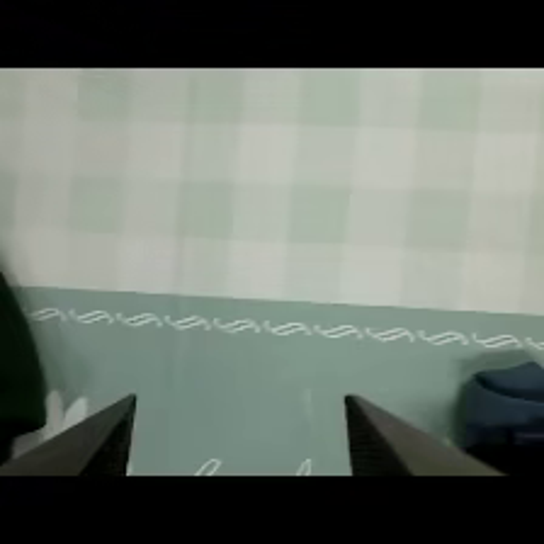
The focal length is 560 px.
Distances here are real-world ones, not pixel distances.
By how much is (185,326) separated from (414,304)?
16.6 centimetres

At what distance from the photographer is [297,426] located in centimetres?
40.2

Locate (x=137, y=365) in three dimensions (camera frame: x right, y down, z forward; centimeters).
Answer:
(-7.4, 4.7, 41.6)

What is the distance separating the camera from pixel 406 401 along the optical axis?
0.395m

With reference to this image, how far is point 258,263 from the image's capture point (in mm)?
408

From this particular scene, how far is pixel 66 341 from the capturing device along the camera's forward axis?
16.63 inches

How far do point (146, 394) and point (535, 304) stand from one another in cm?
28.3

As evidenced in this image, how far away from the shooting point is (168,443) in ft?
1.351

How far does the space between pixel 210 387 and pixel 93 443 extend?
26.0cm

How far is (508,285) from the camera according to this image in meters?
0.389

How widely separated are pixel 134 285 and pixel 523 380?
27.9 centimetres

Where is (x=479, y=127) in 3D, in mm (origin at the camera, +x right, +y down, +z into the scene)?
(170, -122, 390)

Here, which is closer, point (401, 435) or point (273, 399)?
point (401, 435)

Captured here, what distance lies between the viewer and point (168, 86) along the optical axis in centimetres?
41.2

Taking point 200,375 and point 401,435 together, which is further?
point 200,375

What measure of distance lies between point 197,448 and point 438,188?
255 millimetres

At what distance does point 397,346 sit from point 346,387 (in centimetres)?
4.7

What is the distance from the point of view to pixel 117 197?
0.420 metres

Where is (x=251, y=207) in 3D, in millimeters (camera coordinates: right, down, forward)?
(11, -70, 409)

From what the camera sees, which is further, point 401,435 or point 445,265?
point 445,265

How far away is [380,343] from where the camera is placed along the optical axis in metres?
0.398
